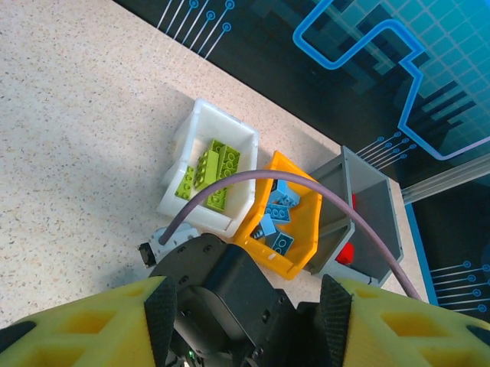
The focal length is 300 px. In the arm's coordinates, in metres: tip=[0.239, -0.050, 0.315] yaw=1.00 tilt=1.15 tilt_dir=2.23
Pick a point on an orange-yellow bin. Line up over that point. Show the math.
Orange-yellow bin: at (267, 256)
Where the gripper would land: (69, 343)
Error right in the picture ≈ 0.235 m
Error up in the picture ≈ 0.132 m
Picture right, in the arm's axes = (cos(yaw), sin(yaw)) = (cos(1.00), sin(1.00)) = (0.540, 0.841)
Picture up, in the arm's axes = (-sin(yaw), cos(yaw)) = (-0.841, 0.540)
Move = error right × picture right + error up × picture up = 0.235 × (0.540, 0.841) + 0.132 × (-0.841, 0.540) = (0.016, 0.269) m
Goal = tip + move = (0.239, -0.050) + (0.016, 0.269) = (0.255, 0.219) m
Length of the move = √(0.016² + 0.269²) = 0.269 m
Lined up already (within 0.02 m)? 0.269 ≥ 0.02, so no
